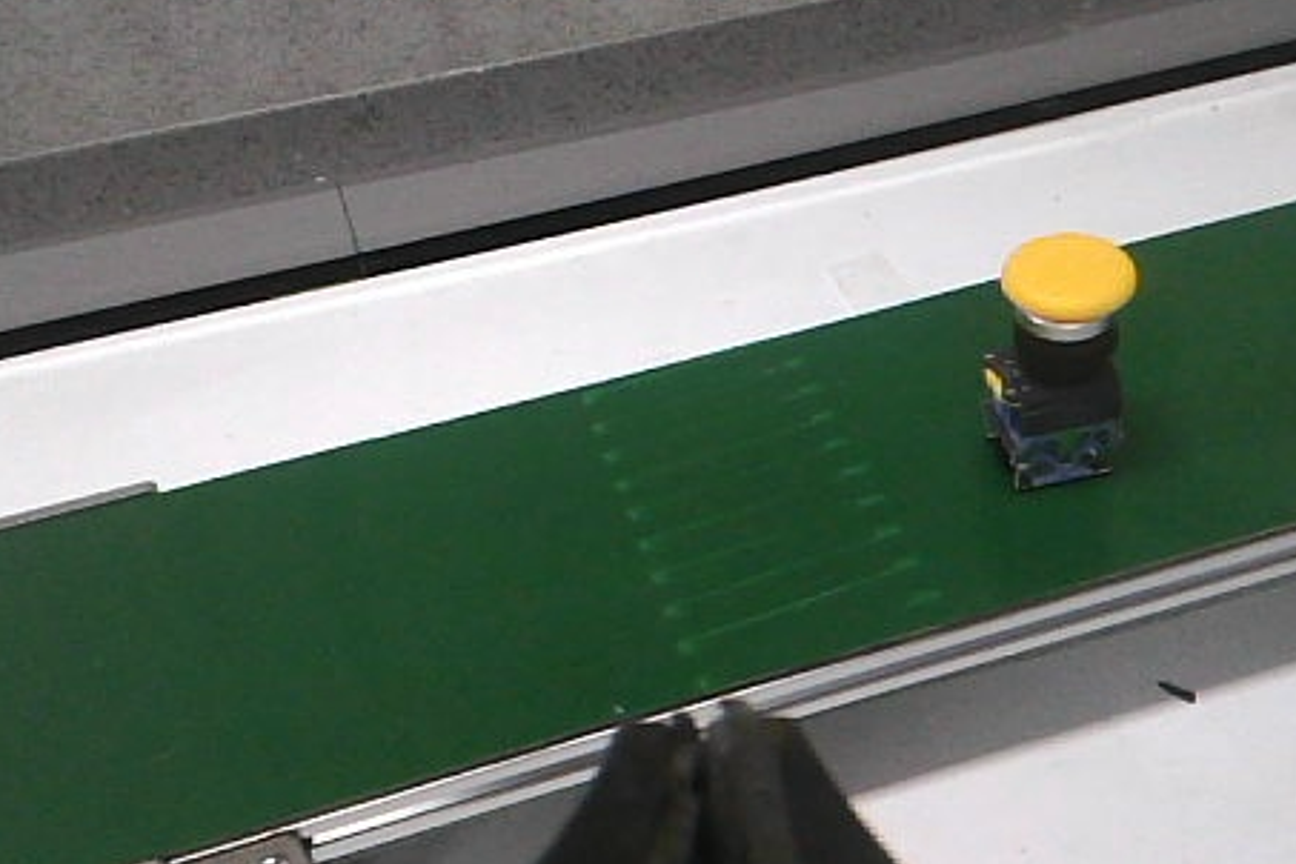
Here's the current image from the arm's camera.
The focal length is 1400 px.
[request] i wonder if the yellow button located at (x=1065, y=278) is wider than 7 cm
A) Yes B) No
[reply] B
